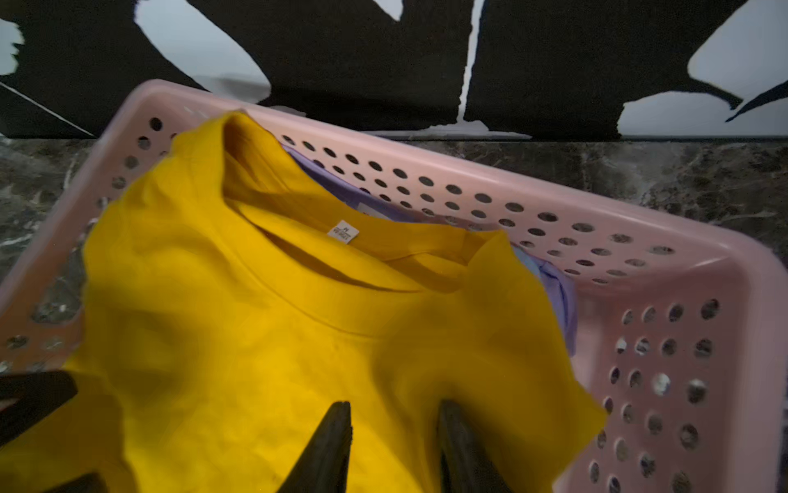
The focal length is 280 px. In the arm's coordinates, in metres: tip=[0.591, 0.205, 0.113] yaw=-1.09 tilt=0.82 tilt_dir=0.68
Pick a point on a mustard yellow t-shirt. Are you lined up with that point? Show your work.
Mustard yellow t-shirt: at (256, 341)
Spot straight below the gripper: (400, 403)
Gap right in the picture ≈ -0.078 m
Gap up in the picture ≈ 0.023 m
Picture right, in the arm's axes = (cos(yaw), sin(yaw)) = (cos(-1.09), sin(-1.09)) = (0.462, -0.887)
Picture up, in the arm's axes = (-sin(yaw), cos(yaw)) = (0.887, 0.462)
Move = gap right × picture right + gap up × picture up = -0.078 × (0.462, -0.887) + 0.023 × (0.887, 0.462) = (-0.016, 0.080) m
Goal = tip + move = (0.591, 0.205) + (-0.016, 0.080) = (0.575, 0.285) m
Distance to move = √((-0.016)² + 0.080²) = 0.082 m
Lined up (within 0.02 m)? 0.082 ≥ 0.02, so no
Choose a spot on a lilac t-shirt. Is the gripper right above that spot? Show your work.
Lilac t-shirt: at (349, 192)
Spot straight below the gripper: (400, 403)
Gap right in the picture ≈ -0.039 m
Gap up in the picture ≈ 0.112 m
Picture right, in the arm's axes = (cos(yaw), sin(yaw)) = (cos(-1.09), sin(-1.09)) = (0.462, -0.887)
Picture up, in the arm's axes = (-sin(yaw), cos(yaw)) = (0.887, 0.462)
Move = gap right × picture right + gap up × picture up = -0.039 × (0.462, -0.887) + 0.112 × (0.887, 0.462) = (0.081, 0.086) m
Goal = tip + move = (0.591, 0.205) + (0.081, 0.086) = (0.672, 0.291) m
Distance to move = √(0.081² + 0.086²) = 0.118 m
Lined up (within 0.02 m)? 0.118 ≥ 0.02, so no
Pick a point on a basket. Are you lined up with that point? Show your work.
Basket: at (554, 204)
Spot straight below the gripper: (400, 403)
Gap right in the picture ≈ 0.068 m
Gap up in the picture ≈ 0.074 m
Picture right, in the arm's axes = (cos(yaw), sin(yaw)) = (cos(-1.09), sin(-1.09)) = (0.462, -0.887)
Picture up, in the arm's axes = (-sin(yaw), cos(yaw)) = (0.887, 0.462)
Move = gap right × picture right + gap up × picture up = 0.068 × (0.462, -0.887) + 0.074 × (0.887, 0.462) = (0.097, -0.026) m
Goal = tip + move = (0.591, 0.205) + (0.097, -0.026) = (0.688, 0.179) m
Distance to move = √(0.097² + (-0.026)²) = 0.100 m
Lined up (within 0.02 m)? 0.100 ≥ 0.02, so no
